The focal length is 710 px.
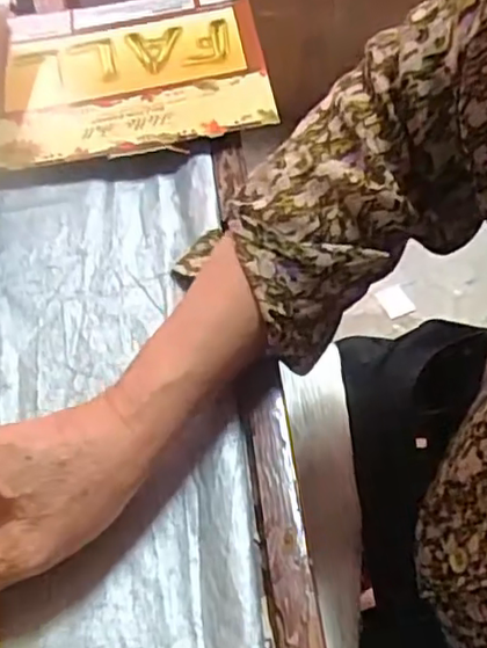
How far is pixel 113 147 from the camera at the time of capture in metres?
0.470

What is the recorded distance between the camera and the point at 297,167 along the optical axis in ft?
1.128

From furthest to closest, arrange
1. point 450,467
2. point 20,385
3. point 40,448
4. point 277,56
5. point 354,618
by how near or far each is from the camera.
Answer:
point 277,56
point 354,618
point 20,385
point 450,467
point 40,448

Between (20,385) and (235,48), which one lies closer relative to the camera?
(20,385)

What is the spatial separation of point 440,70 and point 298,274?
11.1 centimetres

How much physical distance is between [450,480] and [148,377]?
0.148 metres

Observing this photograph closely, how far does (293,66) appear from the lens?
4.529ft

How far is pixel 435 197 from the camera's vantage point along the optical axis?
0.365 metres

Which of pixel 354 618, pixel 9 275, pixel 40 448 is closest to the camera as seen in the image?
pixel 40 448

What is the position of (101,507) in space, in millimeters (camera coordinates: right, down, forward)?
(-61, 79, 298)

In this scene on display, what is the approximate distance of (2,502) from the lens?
29.0 cm

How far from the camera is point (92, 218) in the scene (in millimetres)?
459

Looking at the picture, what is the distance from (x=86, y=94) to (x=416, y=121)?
10.11 inches

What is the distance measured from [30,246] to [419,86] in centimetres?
25.0

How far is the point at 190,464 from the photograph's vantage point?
363 millimetres

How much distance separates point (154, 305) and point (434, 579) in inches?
8.51

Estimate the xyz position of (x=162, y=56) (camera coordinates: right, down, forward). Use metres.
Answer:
(-0.057, -0.189, 0.513)

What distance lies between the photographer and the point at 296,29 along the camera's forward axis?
4.403 feet

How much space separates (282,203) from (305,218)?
0.043 feet

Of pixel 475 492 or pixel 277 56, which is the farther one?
pixel 277 56

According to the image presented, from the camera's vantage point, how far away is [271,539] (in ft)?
1.081

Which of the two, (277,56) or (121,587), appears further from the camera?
(277,56)

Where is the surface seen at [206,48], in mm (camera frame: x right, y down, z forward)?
(-26, -194, 514)
